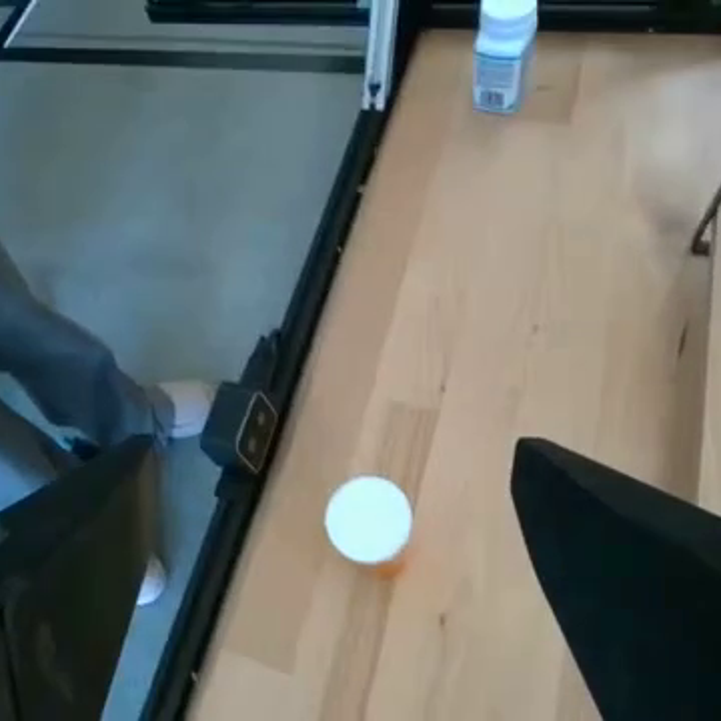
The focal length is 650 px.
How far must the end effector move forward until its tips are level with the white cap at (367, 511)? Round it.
20 centimeters
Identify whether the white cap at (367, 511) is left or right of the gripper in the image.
Right
